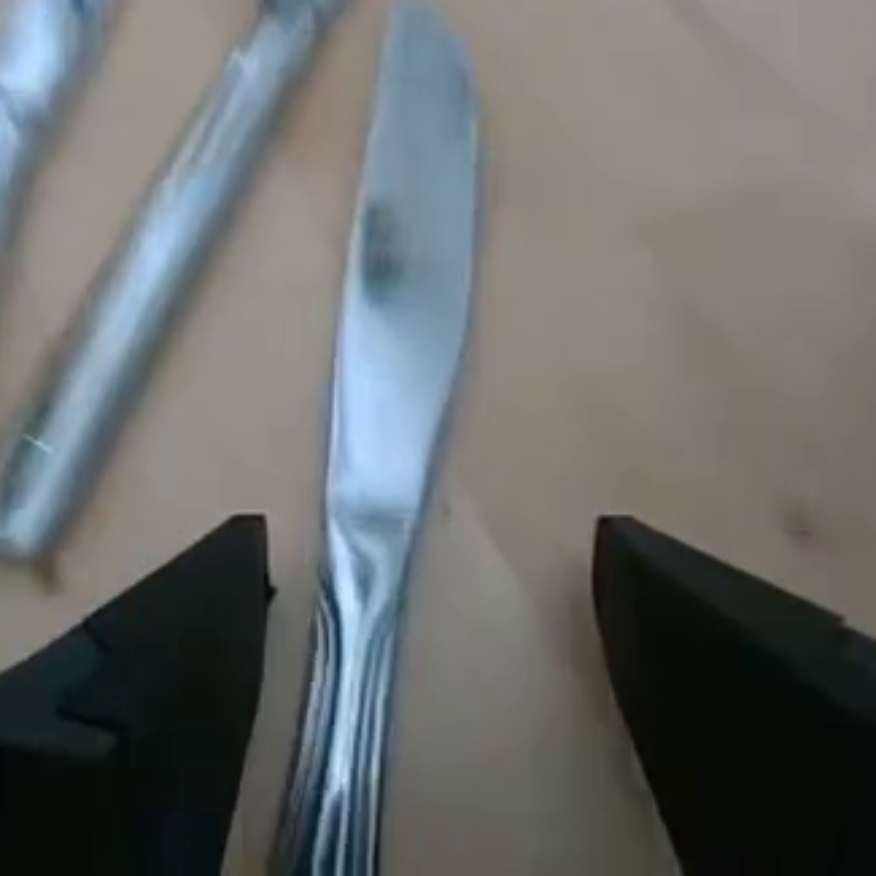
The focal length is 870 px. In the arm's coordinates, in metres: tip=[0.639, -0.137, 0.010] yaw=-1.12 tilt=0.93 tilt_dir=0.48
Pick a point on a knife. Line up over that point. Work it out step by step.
Knife: at (413, 233)
Where the gripper would land: (435, 564)
Gap right in the image: about -0.002 m
Gap up in the image: about 0.054 m
Image right, in the arm's axes = (cos(yaw), sin(yaw)) = (cos(-1.12), sin(-1.12)) = (0.436, -0.900)
Image up, in the arm's axes = (-sin(yaw), cos(yaw)) = (0.900, 0.436)
Move = gap right * image right + gap up * image up = -0.002 * (0.436, -0.900) + 0.054 * (0.900, 0.436) = (0.048, 0.025) m
Goal = tip + move = (0.639, -0.137) + (0.048, 0.025) = (0.687, -0.112) m
Length of the move = sqrt(0.048^2 + 0.025^2) = 0.054 m
Already lined up (within 0.02 m)? 0.054 >= 0.02, so no
